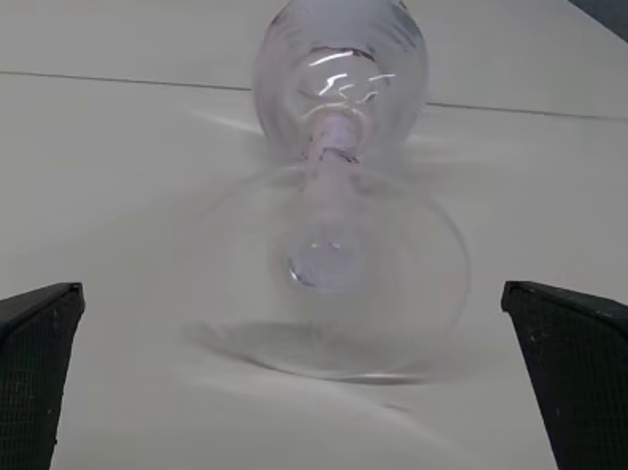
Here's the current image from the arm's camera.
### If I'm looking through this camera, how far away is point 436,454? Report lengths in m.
Roughly 0.167 m from the viewpoint.

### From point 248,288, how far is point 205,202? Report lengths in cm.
Estimated: 4.9 cm.

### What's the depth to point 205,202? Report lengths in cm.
It's roughly 23.8 cm from the lens.

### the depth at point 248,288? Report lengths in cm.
That's 20.5 cm.

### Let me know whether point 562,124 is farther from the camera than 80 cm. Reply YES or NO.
NO

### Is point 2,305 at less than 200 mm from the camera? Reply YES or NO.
YES

